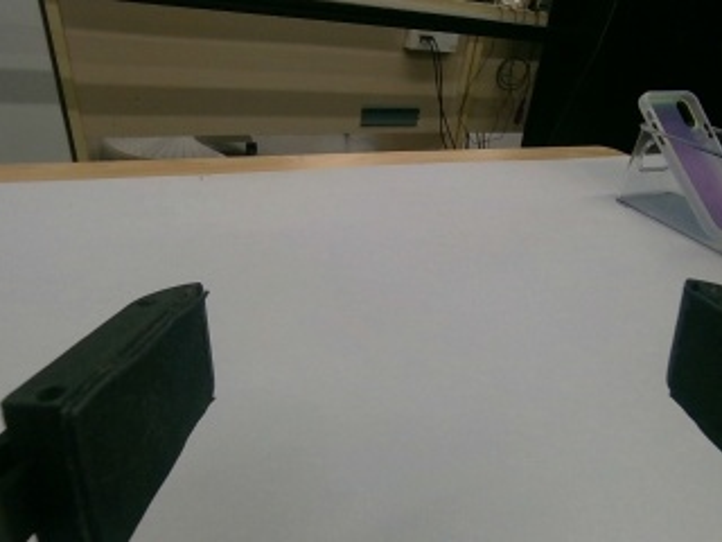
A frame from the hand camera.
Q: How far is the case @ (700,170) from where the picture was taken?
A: 0.390 meters.
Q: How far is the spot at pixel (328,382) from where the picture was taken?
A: 0.217 meters.
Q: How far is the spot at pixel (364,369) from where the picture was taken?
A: 0.226 meters.
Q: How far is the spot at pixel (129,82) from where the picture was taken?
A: 1.265 meters.
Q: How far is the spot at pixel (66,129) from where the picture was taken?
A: 1.250 meters.
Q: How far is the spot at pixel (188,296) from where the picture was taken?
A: 0.086 meters.
